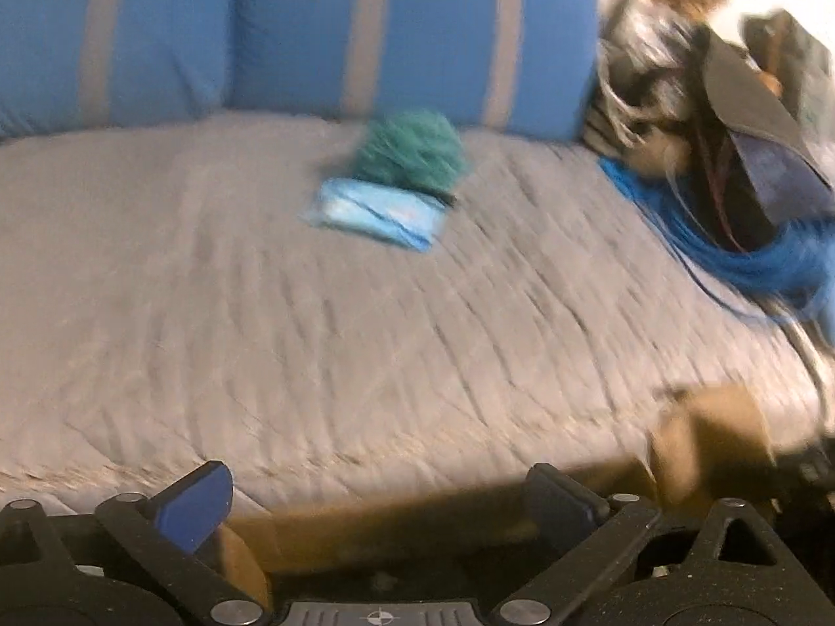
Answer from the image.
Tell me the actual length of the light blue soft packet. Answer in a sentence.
Based on the photo, the length of the light blue soft packet is estimated at 12.6 centimetres.
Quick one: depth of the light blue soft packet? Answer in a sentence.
The distance between the lens and the light blue soft packet is 44.4 centimetres.
